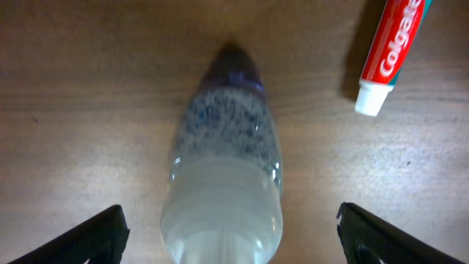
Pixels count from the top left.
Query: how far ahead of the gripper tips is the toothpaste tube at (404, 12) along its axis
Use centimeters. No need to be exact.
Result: 9 centimeters
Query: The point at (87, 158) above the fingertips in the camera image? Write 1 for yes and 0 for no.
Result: 1
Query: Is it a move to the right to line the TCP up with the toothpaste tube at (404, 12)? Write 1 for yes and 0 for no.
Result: 1
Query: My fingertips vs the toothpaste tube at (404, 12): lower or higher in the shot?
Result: lower
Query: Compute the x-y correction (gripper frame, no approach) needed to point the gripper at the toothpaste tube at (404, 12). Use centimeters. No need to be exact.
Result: 10 centimeters to the right and 7 centimeters up
